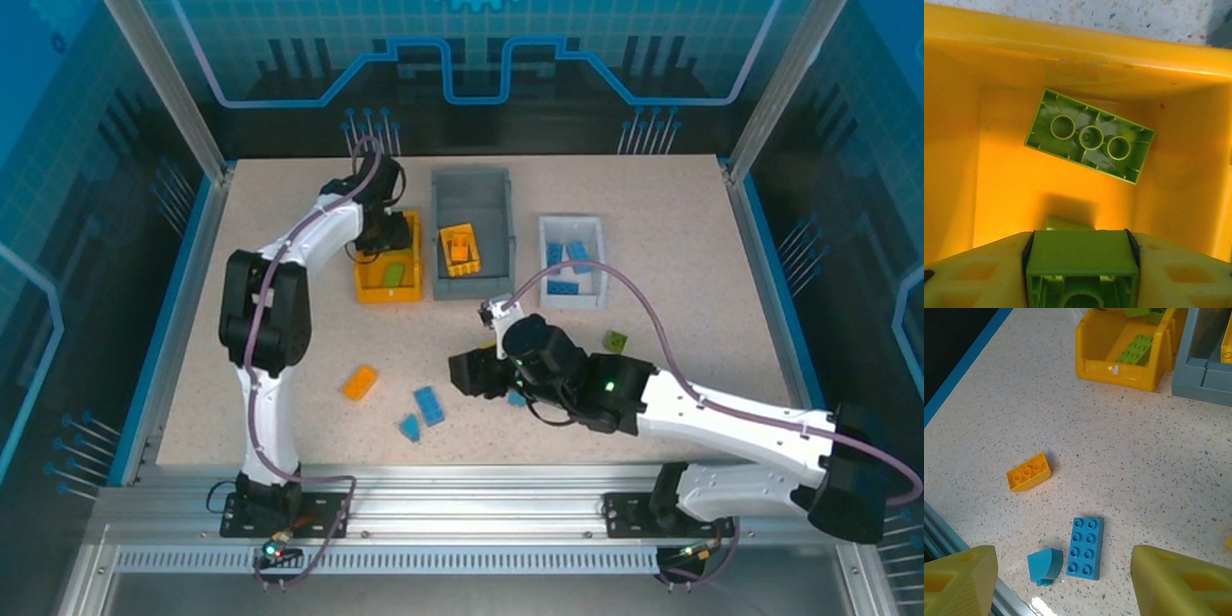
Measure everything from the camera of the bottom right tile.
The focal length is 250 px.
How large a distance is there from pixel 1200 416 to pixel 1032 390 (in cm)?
27.3

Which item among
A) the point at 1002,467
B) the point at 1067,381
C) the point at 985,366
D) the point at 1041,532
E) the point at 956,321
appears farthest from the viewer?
the point at 956,321

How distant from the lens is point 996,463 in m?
0.402

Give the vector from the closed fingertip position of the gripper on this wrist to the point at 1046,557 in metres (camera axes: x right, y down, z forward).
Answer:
(-0.029, 0.069, 0.178)

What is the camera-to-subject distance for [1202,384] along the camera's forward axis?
0.272 m

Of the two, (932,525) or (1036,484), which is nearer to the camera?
(1036,484)

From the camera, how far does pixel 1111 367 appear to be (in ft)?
1.108

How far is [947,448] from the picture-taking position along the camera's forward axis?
47.0cm

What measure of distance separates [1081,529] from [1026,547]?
8.6cm

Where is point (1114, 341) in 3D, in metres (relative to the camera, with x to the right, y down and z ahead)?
(0.057, -0.192, 0.404)

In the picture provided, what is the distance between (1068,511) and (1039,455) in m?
0.089

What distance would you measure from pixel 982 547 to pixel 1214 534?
9.46 inches

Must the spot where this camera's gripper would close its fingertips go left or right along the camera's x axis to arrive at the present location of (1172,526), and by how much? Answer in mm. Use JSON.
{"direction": "right", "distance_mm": 104}

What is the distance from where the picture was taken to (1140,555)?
8.5 cm

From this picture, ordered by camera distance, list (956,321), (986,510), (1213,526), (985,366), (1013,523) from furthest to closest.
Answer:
(956,321)
(985,366)
(986,510)
(1013,523)
(1213,526)

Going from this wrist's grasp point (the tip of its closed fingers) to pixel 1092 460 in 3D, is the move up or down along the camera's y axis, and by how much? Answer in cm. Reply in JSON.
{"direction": "up", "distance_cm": 3.7}

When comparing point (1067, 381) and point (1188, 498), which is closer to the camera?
point (1188, 498)

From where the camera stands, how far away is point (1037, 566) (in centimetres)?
27.0

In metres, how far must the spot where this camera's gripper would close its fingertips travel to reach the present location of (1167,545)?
0.203

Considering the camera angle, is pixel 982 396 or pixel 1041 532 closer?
pixel 1041 532

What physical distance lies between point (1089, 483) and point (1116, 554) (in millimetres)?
92

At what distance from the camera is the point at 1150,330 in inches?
15.53

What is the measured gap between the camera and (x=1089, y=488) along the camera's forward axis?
12.68 inches

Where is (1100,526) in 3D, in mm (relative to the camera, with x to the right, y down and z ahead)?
(24, 72, 281)

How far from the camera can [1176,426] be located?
1.034 ft

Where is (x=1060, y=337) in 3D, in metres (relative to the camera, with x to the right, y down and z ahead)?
(-0.033, -0.237, 0.477)

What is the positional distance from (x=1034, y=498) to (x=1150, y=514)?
6.10 inches
